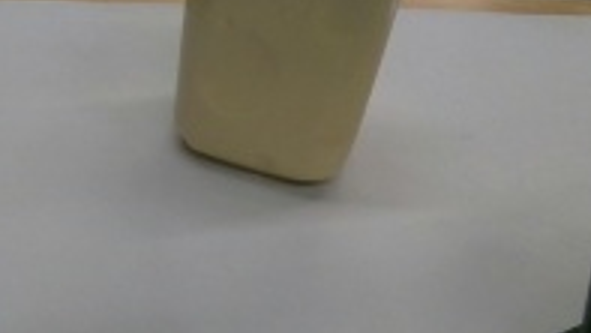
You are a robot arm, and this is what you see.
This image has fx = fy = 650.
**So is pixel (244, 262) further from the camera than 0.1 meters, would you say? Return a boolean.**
true

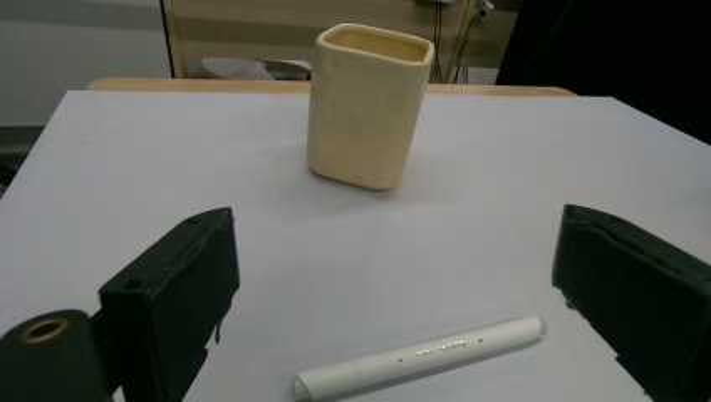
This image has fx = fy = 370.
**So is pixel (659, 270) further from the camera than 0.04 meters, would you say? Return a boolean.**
true

